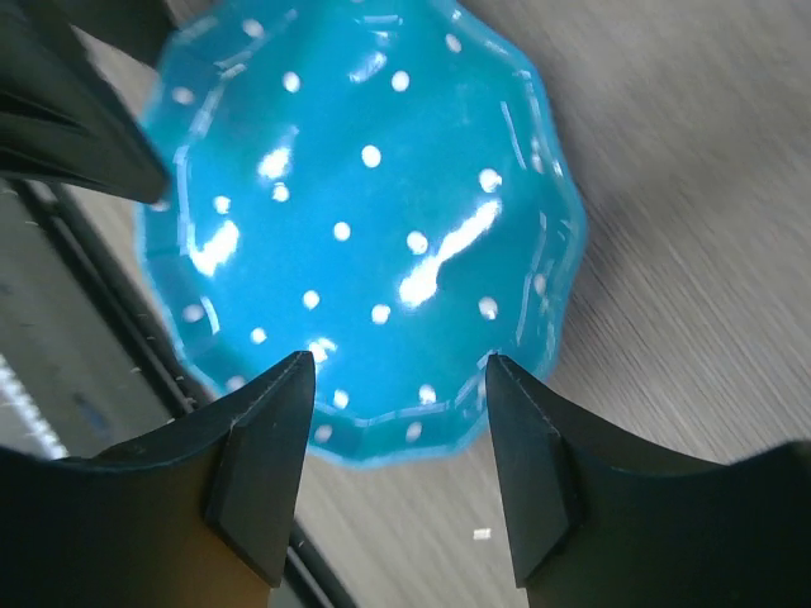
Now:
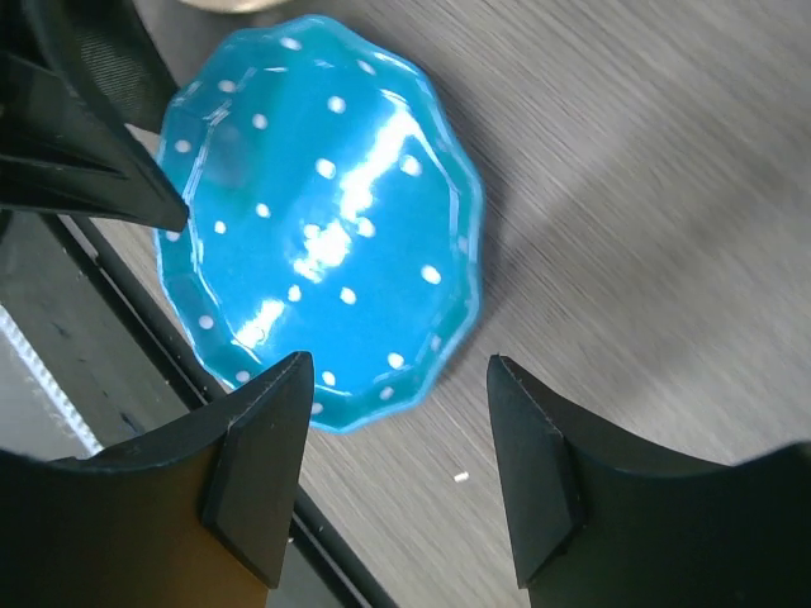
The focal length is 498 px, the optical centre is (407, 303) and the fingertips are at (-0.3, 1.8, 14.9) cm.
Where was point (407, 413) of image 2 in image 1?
[434, 463]
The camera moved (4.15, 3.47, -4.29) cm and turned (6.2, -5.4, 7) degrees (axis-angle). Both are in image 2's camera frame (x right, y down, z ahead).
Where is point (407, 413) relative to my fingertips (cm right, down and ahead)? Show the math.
In image 1: (434, 463)
Lens distortion: small
Without the rotation = (434, 463) rotated by (-6.2, 5.4, -7) degrees = (507, 519)
Disparity in y = 519 - 413 = 106 px
Pixels from centre = 519 - 303 = 216 px
Depth = (focal length * move down - pixels from centre * move ahead) / disparity = (498 * 3.47 - 216 * (-4.29)) / 106 = (1728.06 - (-926.64)) / 106 = 2654.7 / 106 = 25.0 cm
Right of the camera = (x - centre x) * depth / focal length = (407 - 407) * 25.0 / 498 = 0.0 cm
Down from the camera = (y - centre y) * depth / focal length = (413 - 303) * 25.0 / 498 = 5.5 cm
From the fingertips = (right, down, depth) - fingertips = (0.0, 5.5, 25.0) - (-0.3, 1.8, 14.9) = (0.3, 3.7, 10.1) cm
If I closed now, would that point be between the fingertips? no
